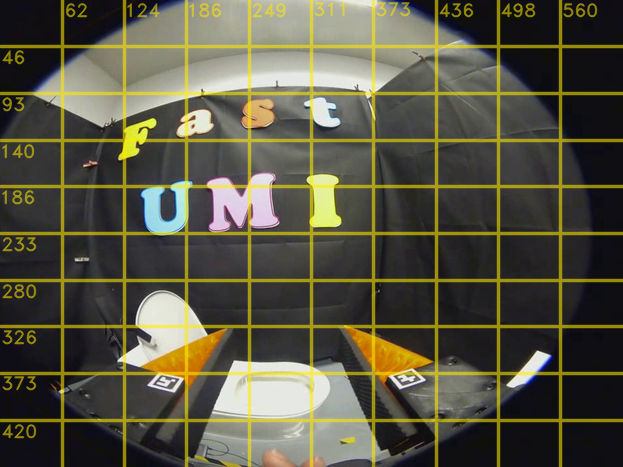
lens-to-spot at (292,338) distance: 108 cm
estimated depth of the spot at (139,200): 91 cm
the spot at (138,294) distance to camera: 91 cm
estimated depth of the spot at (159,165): 93 cm
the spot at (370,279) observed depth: 113 cm
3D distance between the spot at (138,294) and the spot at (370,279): 143 cm
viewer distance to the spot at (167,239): 95 cm
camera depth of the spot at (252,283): 103 cm
